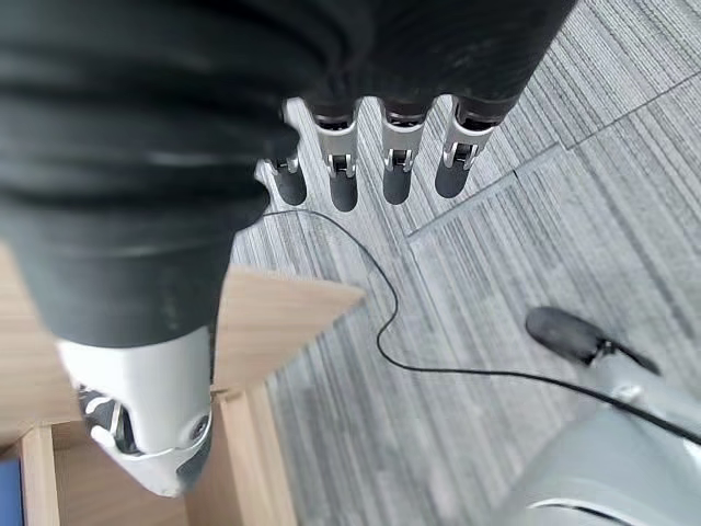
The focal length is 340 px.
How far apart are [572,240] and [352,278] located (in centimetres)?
40.5

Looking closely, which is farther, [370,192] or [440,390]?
[370,192]

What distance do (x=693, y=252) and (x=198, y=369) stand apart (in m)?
0.667

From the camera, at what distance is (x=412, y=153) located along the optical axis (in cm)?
15.7

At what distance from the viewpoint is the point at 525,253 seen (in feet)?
1.918

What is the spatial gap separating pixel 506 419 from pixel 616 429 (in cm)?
31.4

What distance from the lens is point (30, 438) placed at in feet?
1.756

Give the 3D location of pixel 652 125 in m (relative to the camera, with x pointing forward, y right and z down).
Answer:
(0.504, 0.471, -0.228)

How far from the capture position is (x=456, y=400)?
0.633 m

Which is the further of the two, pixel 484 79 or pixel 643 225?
pixel 643 225

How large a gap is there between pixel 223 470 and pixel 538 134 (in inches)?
38.75

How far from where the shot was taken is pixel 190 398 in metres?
0.065

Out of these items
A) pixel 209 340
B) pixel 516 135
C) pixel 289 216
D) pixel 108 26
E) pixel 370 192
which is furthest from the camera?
pixel 289 216

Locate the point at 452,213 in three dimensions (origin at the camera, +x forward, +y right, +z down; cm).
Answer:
(65.4, 22.6, -12.6)

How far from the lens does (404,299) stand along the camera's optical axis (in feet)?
2.282

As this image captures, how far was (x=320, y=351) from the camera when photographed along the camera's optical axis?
2.622ft

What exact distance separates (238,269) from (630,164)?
0.595 metres

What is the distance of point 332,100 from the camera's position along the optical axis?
0.079m

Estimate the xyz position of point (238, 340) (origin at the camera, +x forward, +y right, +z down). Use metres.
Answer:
(0.628, -0.173, 0.110)

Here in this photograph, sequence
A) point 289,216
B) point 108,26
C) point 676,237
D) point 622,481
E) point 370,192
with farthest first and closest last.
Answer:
point 289,216 → point 370,192 → point 676,237 → point 622,481 → point 108,26

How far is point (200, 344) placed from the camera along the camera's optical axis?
0.063 m

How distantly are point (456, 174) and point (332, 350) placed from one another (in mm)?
655

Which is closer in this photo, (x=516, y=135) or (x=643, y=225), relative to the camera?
(x=643, y=225)
